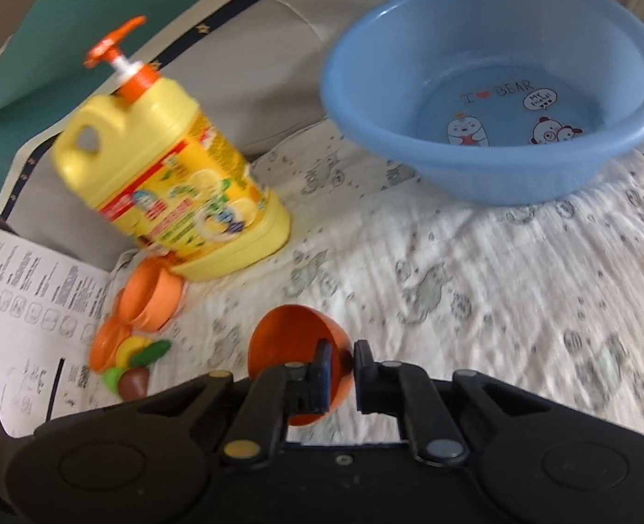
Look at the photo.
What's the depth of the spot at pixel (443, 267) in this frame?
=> 9.2 inches
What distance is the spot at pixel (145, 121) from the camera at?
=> 8.6 inches
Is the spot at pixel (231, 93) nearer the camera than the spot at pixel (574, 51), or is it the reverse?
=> the spot at pixel (574, 51)
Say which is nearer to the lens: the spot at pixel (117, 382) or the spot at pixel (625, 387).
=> the spot at pixel (625, 387)
